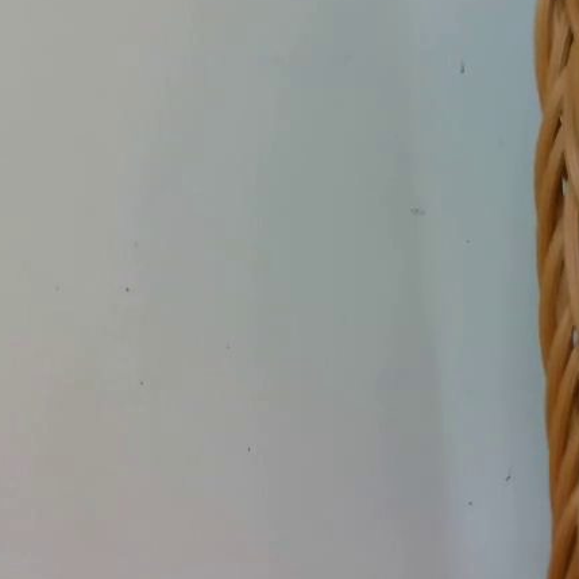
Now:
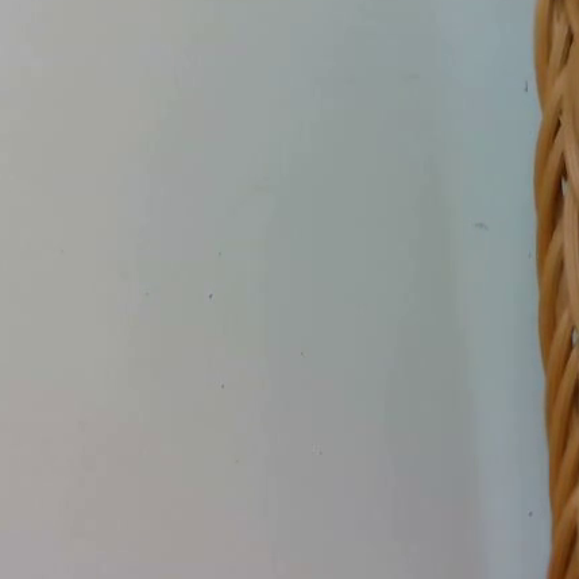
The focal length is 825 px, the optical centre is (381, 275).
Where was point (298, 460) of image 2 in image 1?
[229, 459]
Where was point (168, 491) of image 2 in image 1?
[87, 497]
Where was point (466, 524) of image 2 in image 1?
[407, 518]
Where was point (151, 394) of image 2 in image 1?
[68, 396]
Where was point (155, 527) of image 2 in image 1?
[74, 533]
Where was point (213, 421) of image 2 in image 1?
[136, 422]
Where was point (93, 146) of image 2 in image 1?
[1, 136]
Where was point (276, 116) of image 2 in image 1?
[200, 102]
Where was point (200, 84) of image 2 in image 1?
[117, 69]
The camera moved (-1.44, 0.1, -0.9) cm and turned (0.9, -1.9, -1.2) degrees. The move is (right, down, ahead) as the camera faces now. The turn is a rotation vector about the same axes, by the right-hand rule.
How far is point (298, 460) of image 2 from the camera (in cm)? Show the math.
Match in image 1: (229, 459)
Lens distortion: small
With the camera's turn undone = (229, 459) rotated by (-0.9, 1.9, 1.2) degrees = (253, 469)
Disparity in x = 253 − 298 = -45 px
Pixels from centre = 253 − 381 = -128 px
Depth = (focal length × move right − pixels from centre × move ahead) ÷ disparity = (825 × (-1.44) − (-128) × (-0.9)) ÷ (-45) = (-1188 − 115.2) ÷ (-45) = -1303.2 ÷ (-45) = 29.0 cm
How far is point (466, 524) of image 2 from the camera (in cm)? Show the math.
Match in image 1: (407, 518)
Lens distortion: small
With the camera's turn undone = (407, 518) rotated by (-0.9, 1.9, 1.2) degrees = (429, 533)
Disparity in x = 429 − 466 = -37 px
Pixels from centre = 429 − 381 = 48 px
Depth = (focal length × move right − pixels from centre × move ahead) ÷ disparity = (825 × (-1.44) − 48 × (-0.9)) ÷ (-37) = (-1188 − (-43.2)) ÷ (-37) = -1144.8 ÷ (-37) = 30.9 cm
